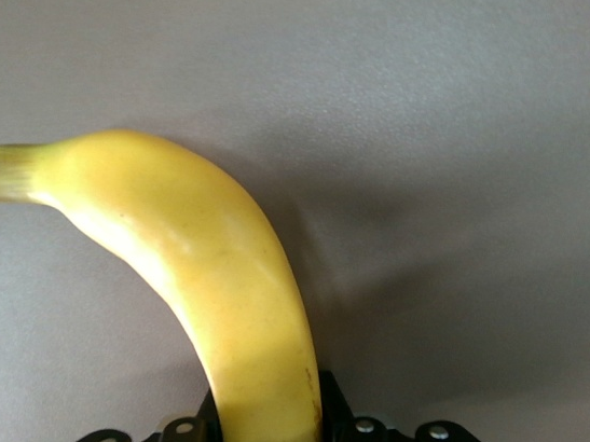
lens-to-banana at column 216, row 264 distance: 0.110 m
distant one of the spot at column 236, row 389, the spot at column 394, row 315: The spot at column 394, row 315
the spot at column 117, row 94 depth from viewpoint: 0.144 m
